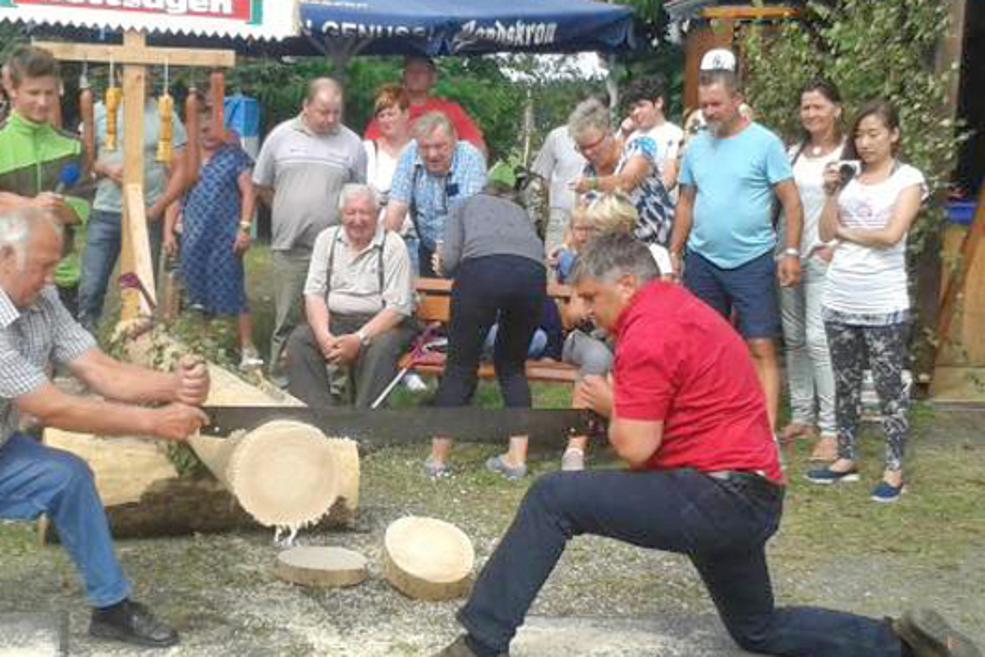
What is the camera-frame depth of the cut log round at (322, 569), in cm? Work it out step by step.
Edge pixels: (275, 564), (368, 567)
Physical size parallel to the image plane ≈ 37.7 cm
Size in the image = √((368 - 275)² + (567 - 564)²) = 93 px
Focal length ≈ 1360 px
Distance from the camera = focal length · physical size / size in the image = 1360 · 37.7 / 93 = 551.3 cm
